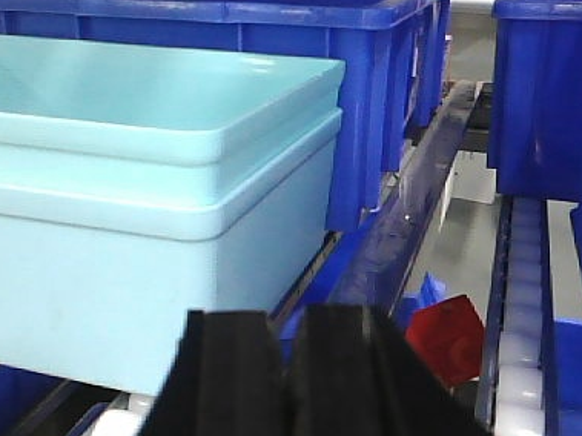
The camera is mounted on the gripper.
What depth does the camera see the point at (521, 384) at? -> 0.424 m
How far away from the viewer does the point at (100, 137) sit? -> 0.309 m
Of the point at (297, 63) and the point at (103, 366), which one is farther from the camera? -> The point at (297, 63)
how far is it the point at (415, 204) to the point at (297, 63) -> 0.158 m
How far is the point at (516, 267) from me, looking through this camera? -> 0.561 m
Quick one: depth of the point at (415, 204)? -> 0.588 m
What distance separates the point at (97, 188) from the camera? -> 0.320 m
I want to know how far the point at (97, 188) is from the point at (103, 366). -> 0.088 m
